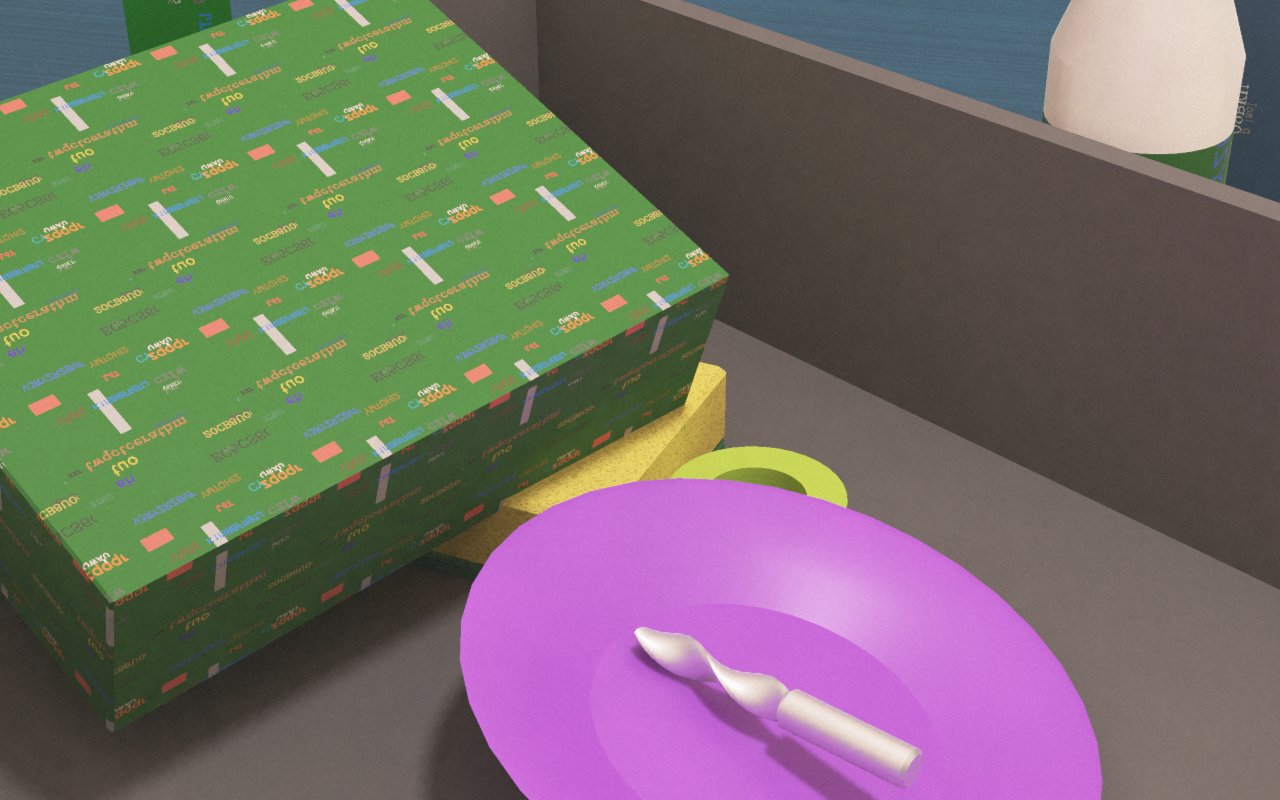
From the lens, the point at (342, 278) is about 53.6cm away.
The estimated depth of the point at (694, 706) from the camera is 50.6cm.
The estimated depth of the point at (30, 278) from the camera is 51.2cm.
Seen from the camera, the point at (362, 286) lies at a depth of 53.6cm.
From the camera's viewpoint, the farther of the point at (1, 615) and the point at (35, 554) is the point at (1, 615).
